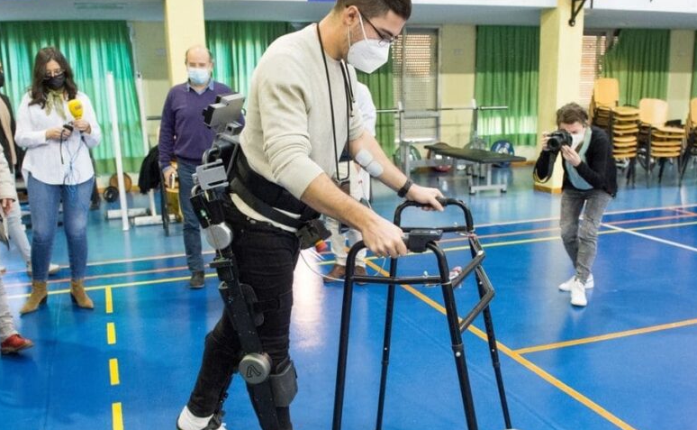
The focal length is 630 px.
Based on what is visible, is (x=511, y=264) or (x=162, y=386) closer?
(x=162, y=386)

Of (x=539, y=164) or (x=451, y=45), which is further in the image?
(x=451, y=45)

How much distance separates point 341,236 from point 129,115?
19.5ft

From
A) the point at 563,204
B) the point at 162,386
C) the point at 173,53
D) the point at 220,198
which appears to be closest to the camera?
the point at 220,198

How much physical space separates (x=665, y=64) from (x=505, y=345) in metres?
11.7

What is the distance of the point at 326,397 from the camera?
3.06 meters

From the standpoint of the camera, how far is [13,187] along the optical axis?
362 centimetres

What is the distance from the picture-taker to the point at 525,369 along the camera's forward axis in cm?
336

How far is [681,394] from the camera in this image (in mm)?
3104

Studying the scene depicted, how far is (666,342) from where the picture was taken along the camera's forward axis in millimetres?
3747

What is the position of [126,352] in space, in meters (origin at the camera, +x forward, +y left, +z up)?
(3.60, 1.30, -0.80)

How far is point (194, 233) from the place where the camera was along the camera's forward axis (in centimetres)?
467

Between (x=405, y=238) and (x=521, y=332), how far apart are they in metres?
2.36

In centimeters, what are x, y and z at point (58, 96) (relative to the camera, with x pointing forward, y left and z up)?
(399, 187, 77)

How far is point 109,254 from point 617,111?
24.4 ft

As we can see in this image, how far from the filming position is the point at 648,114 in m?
10.3

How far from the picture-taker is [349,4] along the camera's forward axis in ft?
6.26

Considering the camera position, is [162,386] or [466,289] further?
[466,289]

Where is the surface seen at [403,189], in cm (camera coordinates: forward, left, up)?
(234, -20, 9)

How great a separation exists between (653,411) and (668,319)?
1.36 m

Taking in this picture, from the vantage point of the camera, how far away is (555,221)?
7151 millimetres

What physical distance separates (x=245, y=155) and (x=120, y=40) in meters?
8.42

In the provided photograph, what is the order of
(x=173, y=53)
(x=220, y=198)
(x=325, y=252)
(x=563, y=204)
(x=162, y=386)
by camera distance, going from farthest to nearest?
(x=173, y=53), (x=325, y=252), (x=563, y=204), (x=162, y=386), (x=220, y=198)
